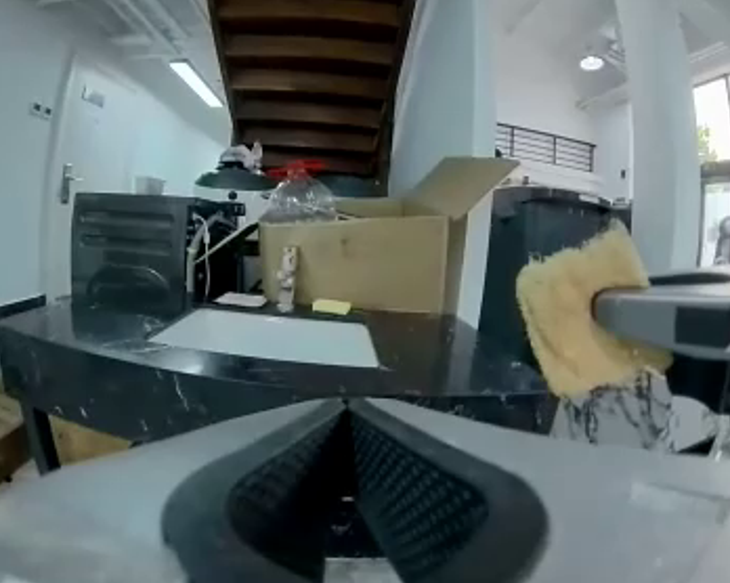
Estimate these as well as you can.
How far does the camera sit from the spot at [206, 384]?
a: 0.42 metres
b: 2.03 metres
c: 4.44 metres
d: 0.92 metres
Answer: a
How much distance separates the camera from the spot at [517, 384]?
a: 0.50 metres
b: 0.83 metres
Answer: a
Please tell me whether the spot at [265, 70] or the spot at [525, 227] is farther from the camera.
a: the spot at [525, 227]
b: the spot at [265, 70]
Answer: b
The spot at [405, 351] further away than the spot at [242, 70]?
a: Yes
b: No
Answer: b
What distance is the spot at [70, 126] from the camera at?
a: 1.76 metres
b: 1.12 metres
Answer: a
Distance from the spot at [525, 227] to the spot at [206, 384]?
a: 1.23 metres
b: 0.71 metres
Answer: a
